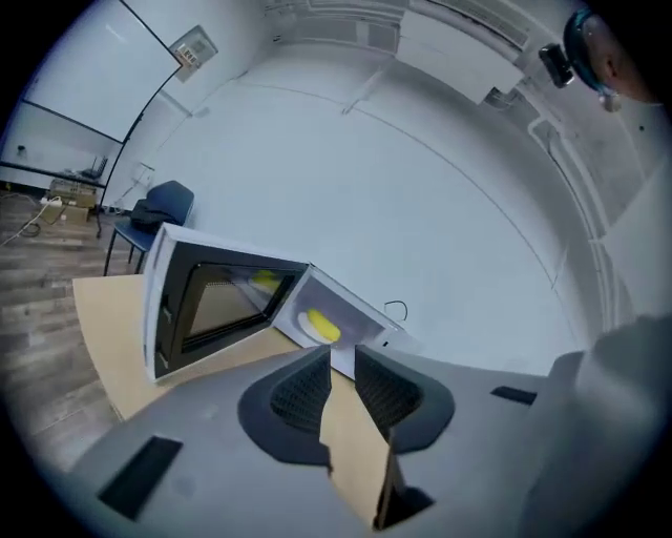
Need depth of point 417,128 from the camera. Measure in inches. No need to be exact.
35in
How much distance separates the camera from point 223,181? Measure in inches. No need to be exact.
38in
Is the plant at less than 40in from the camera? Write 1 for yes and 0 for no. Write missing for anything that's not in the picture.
missing
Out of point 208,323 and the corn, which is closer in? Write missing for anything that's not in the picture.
point 208,323
